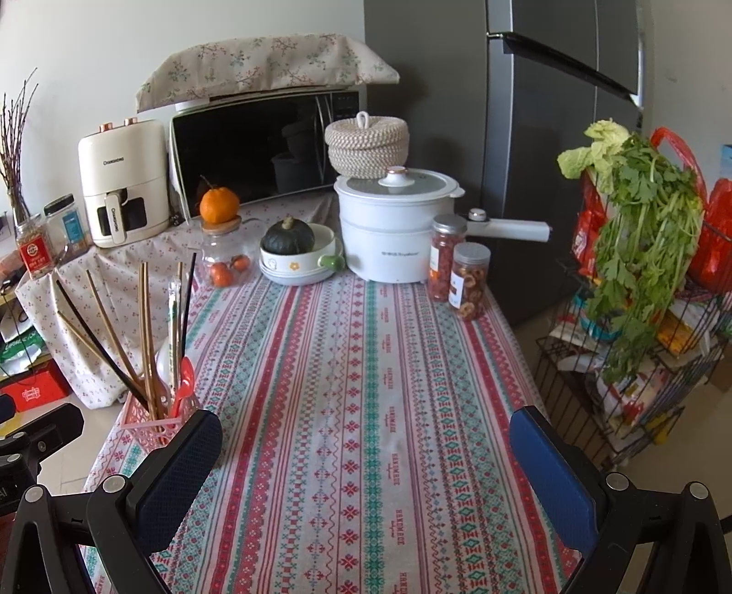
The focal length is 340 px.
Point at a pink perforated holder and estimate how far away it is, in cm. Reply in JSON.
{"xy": [158, 426], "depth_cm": 27.4}
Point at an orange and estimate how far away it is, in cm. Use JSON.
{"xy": [219, 205], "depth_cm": 59.8}
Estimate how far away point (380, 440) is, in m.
0.376
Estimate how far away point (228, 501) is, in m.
0.304
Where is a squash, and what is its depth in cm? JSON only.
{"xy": [293, 251], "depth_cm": 62.6}
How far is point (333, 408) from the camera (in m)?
0.419
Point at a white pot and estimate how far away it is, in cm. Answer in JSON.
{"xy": [393, 228], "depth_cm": 57.0}
